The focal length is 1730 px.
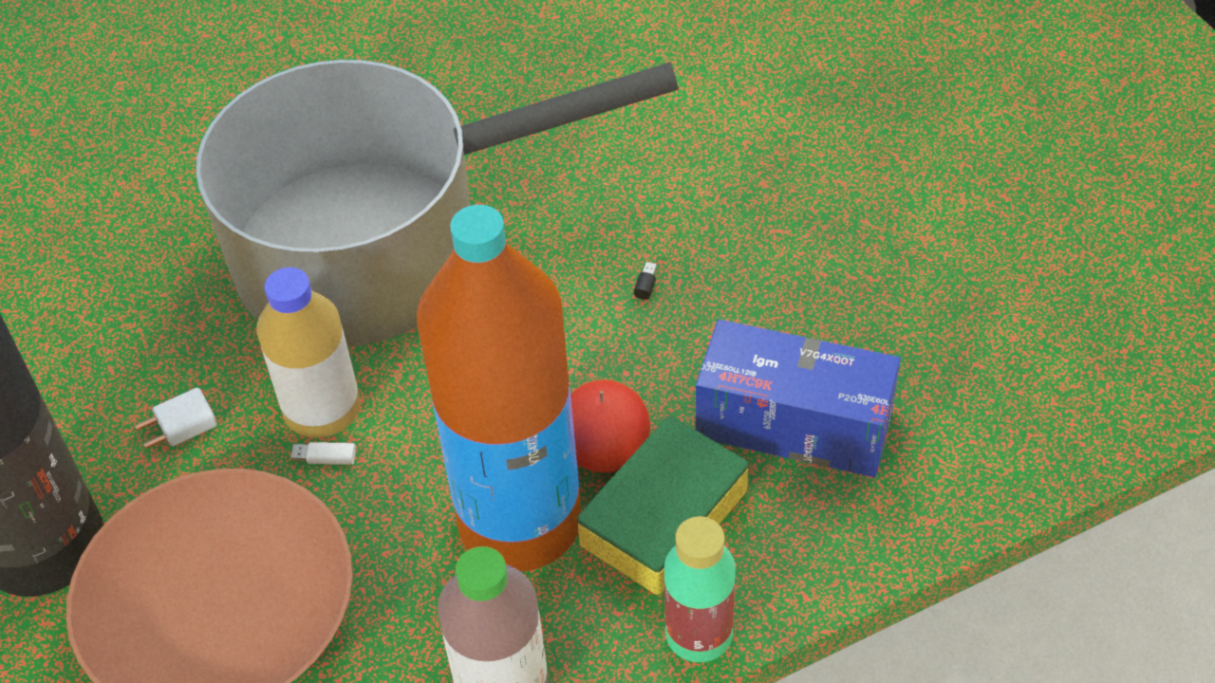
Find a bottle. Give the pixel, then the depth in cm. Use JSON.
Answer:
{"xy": [501, 395], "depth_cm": 103.6}

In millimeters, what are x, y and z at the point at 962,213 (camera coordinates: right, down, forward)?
(285, -103, 1387)

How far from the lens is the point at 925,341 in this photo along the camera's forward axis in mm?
1309

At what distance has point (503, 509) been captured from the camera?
1135mm

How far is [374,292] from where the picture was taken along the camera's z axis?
1.282 metres

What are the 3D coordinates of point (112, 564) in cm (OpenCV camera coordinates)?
(-34.0, 15.3, 118.5)

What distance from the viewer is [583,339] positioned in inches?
52.07

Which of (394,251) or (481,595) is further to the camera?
(394,251)

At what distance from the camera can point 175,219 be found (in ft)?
4.644

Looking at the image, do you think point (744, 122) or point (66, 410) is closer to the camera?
point (66, 410)

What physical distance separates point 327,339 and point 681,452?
0.849ft

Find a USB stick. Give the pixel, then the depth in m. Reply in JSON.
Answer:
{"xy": [325, 453], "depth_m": 1.254}

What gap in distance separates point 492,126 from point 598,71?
23.0cm

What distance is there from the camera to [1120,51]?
1496 millimetres

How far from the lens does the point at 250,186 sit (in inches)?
54.82

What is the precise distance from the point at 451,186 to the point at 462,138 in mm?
49

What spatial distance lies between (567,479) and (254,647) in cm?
24.1

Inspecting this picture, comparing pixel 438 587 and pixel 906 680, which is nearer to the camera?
pixel 438 587

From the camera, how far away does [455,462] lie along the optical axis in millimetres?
1115
